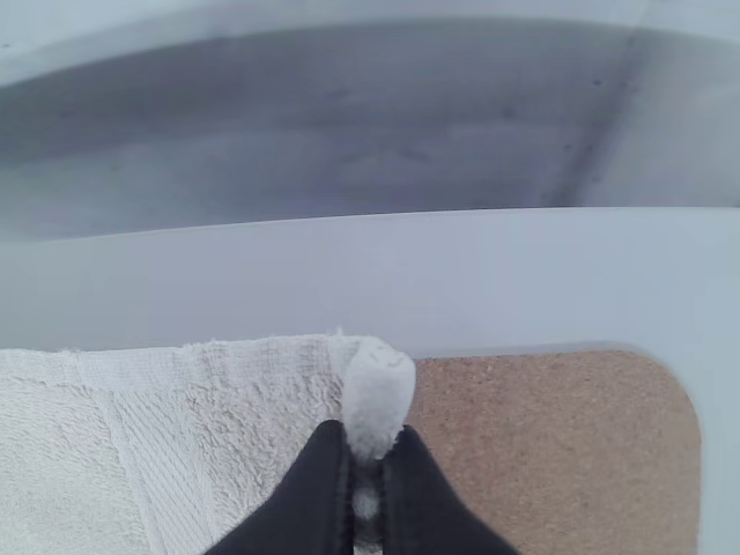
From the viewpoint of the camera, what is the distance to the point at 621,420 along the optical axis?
22.0 centimetres

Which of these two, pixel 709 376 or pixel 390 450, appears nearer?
pixel 390 450

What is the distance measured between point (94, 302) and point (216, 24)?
13.0 centimetres

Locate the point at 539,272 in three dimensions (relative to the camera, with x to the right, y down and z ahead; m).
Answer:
(0.061, -0.007, 0.238)

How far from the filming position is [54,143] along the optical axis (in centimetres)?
26.8

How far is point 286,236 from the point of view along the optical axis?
0.808ft

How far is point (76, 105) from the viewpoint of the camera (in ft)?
0.869

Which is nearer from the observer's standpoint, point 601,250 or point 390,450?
point 390,450

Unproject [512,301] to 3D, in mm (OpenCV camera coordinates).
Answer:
(50, 4, 236)

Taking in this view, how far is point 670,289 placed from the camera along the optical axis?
0.233m

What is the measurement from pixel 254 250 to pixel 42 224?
0.354 feet

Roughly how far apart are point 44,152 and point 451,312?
8.24 inches

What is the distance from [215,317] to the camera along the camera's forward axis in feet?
0.783

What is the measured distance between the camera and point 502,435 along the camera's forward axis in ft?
0.726

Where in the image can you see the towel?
[244, 405]

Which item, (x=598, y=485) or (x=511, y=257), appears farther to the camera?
(x=511, y=257)

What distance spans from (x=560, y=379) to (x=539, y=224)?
6.1 centimetres

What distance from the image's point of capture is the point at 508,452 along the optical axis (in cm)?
22.0
